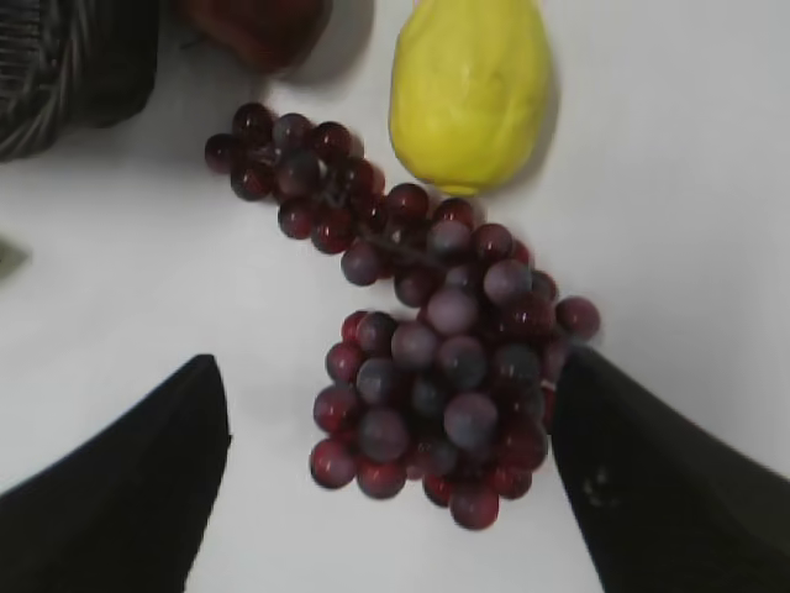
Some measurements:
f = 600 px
**Question:** In the wrist view, how should the gripper be shifted to sit in line with the lemon near <469, 90>, in cm?
**Answer:** right 3.1, up 4.3

**Question:** How far ahead, along the approach direction, is the lemon near <469, 90> from the gripper fingers, in cm?
**Answer:** 12.7

